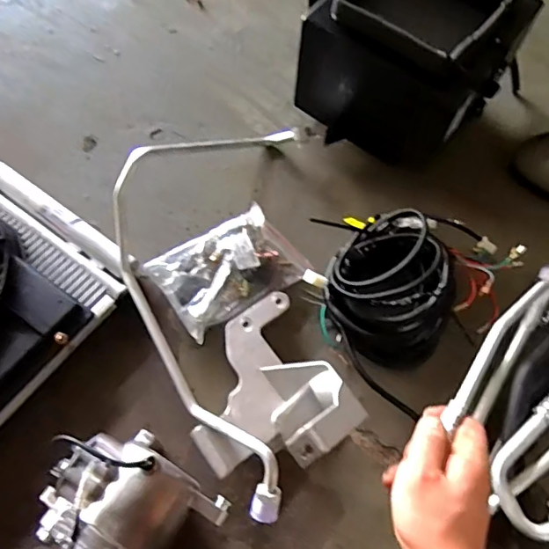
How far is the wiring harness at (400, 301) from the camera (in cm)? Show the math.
Opposite edges: (303, 278), (495, 278)
Real span ≈ 23.1 cm
Apparent span = 495 - 303 = 192 px
Focal length ≈ 510 px
Depth = focal length × real span / apparent span = 510 × 23.1 / 192 = 61.4 cm
